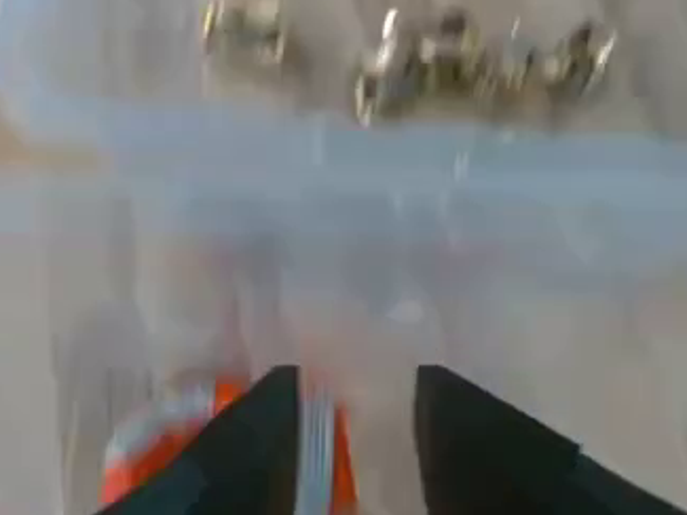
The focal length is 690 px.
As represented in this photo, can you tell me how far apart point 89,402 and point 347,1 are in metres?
0.251

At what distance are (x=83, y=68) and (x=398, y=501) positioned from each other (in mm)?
270

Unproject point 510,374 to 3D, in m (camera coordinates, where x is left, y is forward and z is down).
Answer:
(-0.074, 0.309, 0.053)

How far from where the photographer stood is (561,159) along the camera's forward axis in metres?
0.350

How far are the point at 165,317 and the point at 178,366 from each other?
0.94 inches

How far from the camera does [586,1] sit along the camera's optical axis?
1.273ft

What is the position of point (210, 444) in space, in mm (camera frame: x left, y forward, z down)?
(15, 75, 21)

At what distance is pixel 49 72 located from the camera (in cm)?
35.9

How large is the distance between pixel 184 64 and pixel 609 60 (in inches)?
8.89

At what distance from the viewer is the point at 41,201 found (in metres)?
0.331

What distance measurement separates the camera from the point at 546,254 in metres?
0.331

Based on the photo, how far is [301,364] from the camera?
0.307 m

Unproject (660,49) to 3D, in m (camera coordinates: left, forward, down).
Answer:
(-0.169, 0.377, -0.111)

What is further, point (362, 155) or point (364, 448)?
point (362, 155)

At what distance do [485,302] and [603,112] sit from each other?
124 millimetres

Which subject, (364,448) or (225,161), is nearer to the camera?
(364,448)

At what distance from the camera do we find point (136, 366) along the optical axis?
303 millimetres

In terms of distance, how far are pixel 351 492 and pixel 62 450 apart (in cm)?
12.6

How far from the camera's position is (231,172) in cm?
34.1

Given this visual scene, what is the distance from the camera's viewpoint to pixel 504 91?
36.4cm

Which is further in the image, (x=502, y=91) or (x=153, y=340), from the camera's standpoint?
(x=502, y=91)
